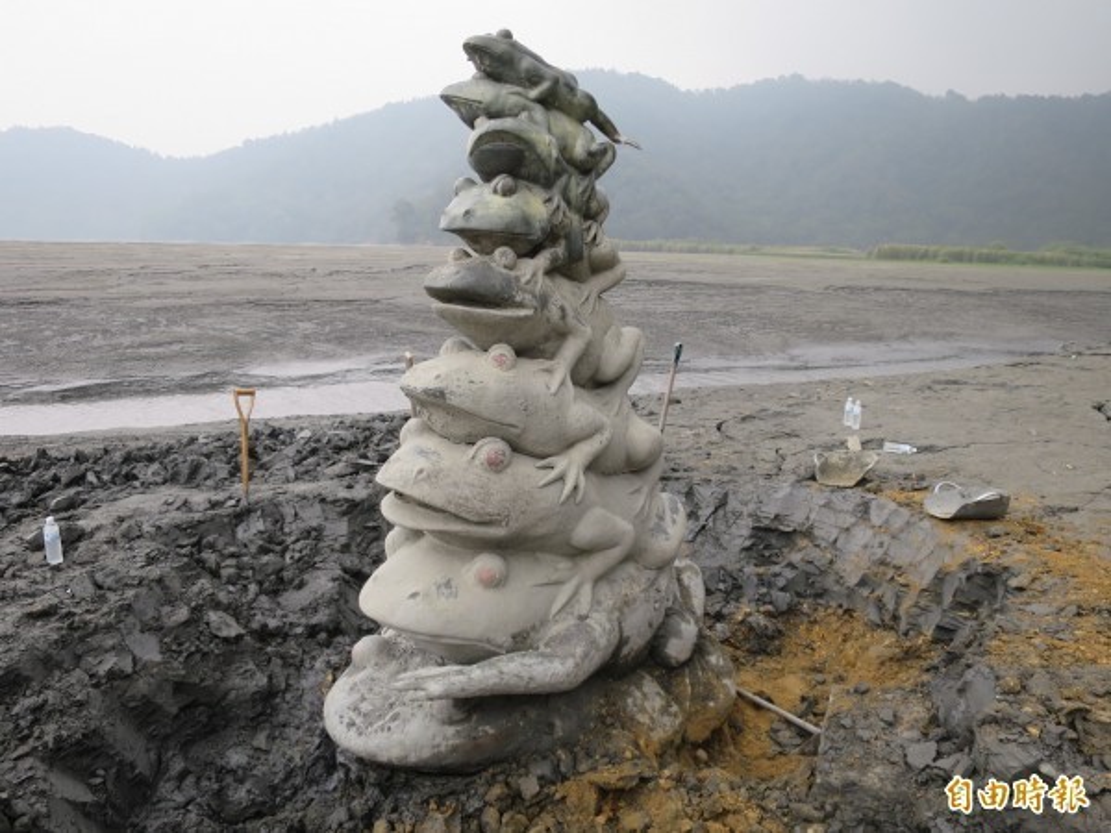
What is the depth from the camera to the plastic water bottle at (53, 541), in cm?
471.5
